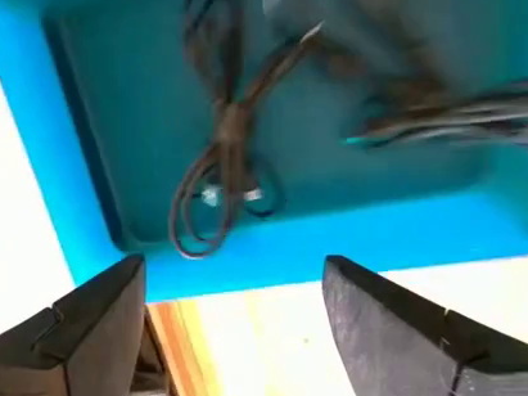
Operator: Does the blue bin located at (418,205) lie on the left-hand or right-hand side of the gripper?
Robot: right
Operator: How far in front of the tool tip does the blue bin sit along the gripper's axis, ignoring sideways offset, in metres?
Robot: 0.130
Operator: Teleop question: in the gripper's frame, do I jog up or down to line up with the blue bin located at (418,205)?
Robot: down
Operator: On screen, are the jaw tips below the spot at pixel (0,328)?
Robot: no
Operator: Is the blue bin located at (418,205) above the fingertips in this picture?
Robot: yes
